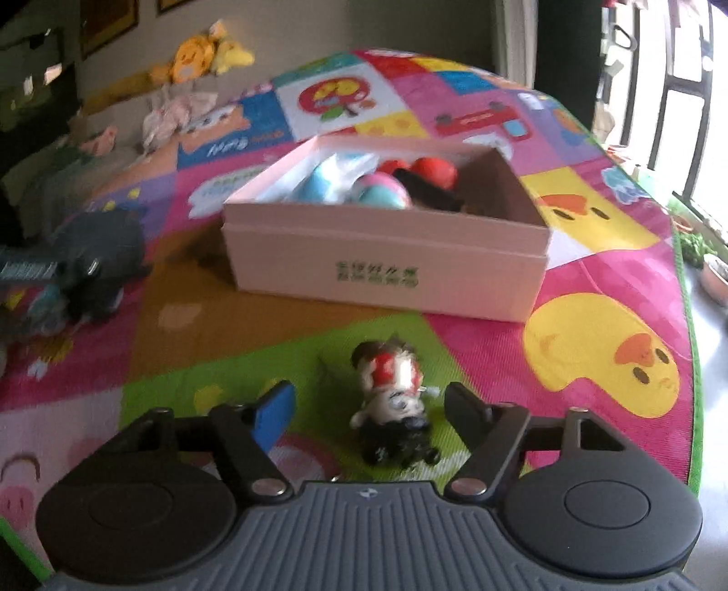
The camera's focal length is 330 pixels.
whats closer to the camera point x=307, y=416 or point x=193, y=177 Point x=307, y=416.
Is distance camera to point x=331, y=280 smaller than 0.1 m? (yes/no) No.
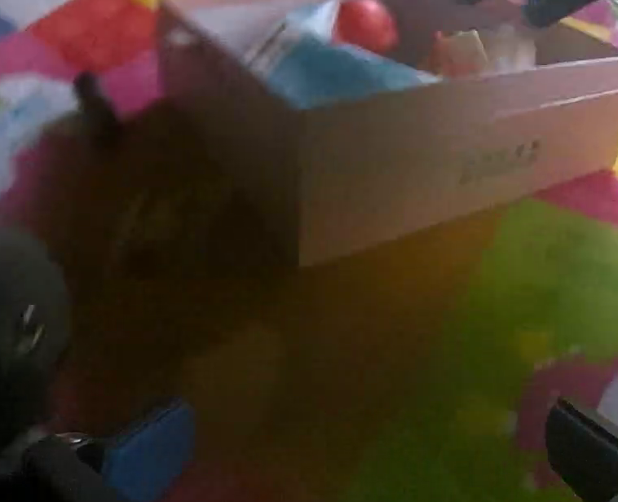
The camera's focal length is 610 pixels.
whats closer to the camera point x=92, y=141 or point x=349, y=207 Point x=349, y=207.
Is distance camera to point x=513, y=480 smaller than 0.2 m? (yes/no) Yes.
